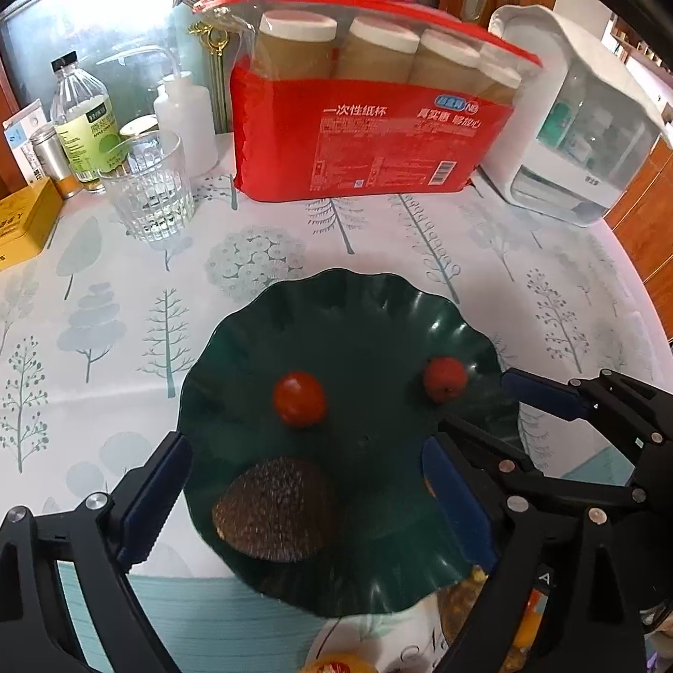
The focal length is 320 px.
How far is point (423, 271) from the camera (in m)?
0.274
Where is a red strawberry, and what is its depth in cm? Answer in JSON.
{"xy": [445, 379], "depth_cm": 19.9}
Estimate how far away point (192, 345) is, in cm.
23.3
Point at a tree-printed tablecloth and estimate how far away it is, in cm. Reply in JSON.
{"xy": [73, 337], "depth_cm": 22.9}
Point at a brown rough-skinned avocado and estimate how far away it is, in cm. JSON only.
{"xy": [277, 510], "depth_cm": 13.6}
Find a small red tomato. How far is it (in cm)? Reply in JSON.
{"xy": [299, 399], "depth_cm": 18.9}
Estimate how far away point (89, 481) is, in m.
0.185
